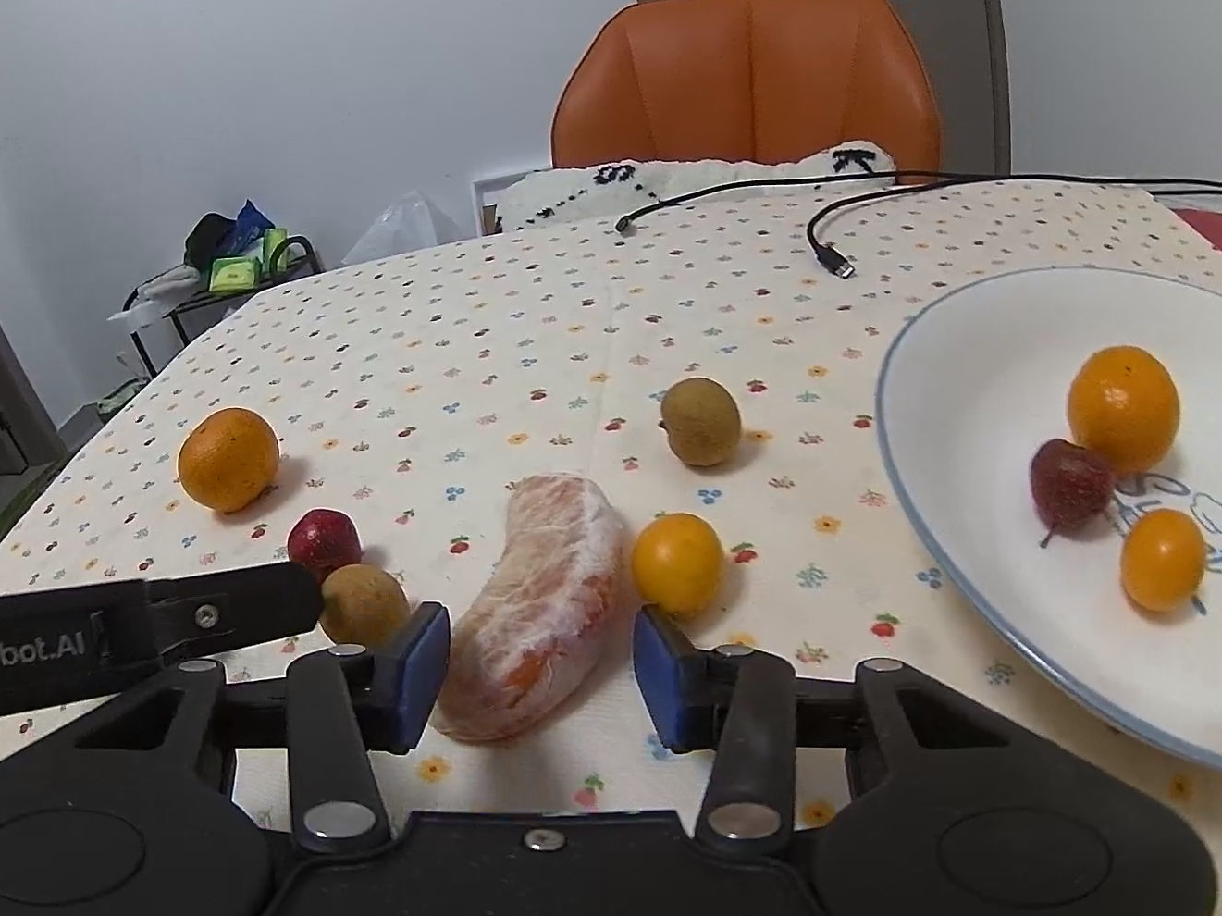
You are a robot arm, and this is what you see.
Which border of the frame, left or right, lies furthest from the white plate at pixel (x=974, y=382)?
left
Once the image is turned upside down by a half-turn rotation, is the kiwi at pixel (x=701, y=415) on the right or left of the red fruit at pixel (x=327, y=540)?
left
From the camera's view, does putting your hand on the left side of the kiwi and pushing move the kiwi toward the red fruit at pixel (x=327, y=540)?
no
